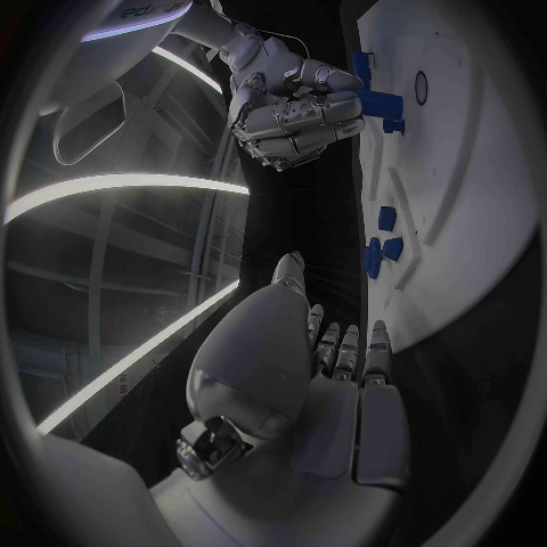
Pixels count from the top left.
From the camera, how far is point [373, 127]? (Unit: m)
0.168 m.
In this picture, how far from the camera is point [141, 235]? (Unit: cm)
152.6 cm.
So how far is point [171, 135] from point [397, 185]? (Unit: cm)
294.8 cm.
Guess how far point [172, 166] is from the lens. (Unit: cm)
190.6 cm.
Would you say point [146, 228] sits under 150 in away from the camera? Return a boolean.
True
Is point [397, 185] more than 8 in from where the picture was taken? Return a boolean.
False
